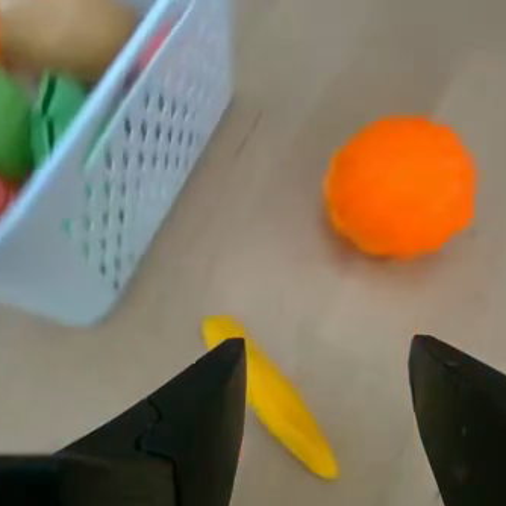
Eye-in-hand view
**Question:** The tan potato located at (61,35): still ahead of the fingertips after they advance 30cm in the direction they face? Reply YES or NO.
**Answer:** NO

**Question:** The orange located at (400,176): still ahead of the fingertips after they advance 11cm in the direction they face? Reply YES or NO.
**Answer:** NO

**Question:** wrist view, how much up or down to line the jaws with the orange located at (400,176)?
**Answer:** 3.2cm up

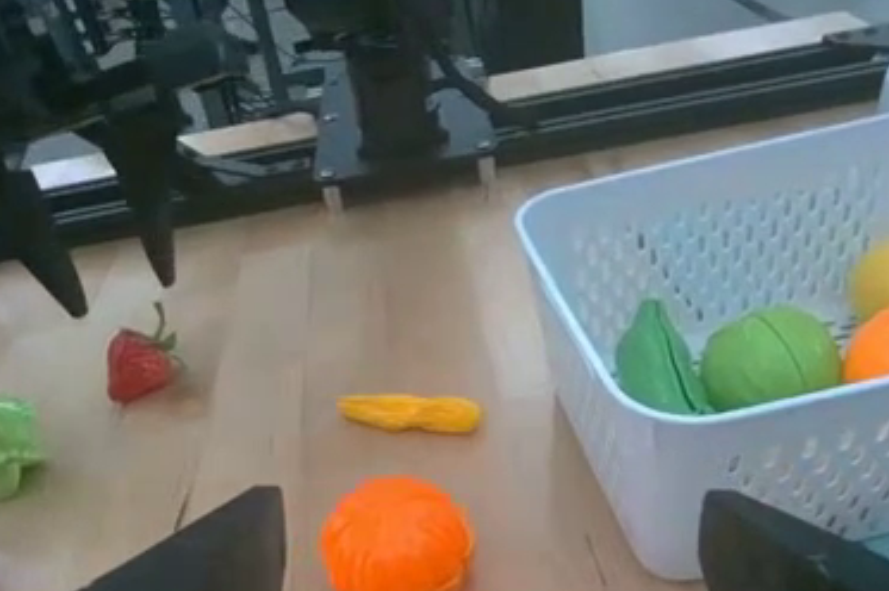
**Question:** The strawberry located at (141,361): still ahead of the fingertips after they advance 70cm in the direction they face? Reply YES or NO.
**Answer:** NO

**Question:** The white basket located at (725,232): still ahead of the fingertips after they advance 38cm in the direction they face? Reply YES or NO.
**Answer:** NO

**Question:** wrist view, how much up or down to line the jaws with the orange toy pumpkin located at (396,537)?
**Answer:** 7.8cm down

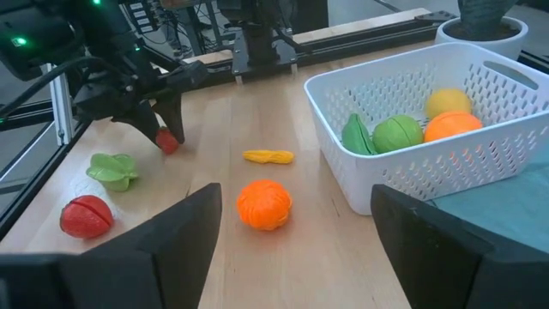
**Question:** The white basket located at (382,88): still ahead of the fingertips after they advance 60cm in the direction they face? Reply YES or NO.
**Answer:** NO

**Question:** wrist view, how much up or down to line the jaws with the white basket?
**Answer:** 0.9cm up

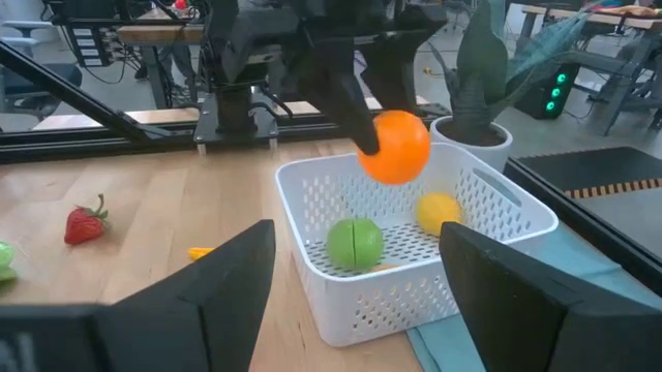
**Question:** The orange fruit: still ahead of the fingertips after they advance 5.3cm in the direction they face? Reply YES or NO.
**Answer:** YES

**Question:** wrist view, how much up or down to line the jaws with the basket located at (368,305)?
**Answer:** 9.9cm down

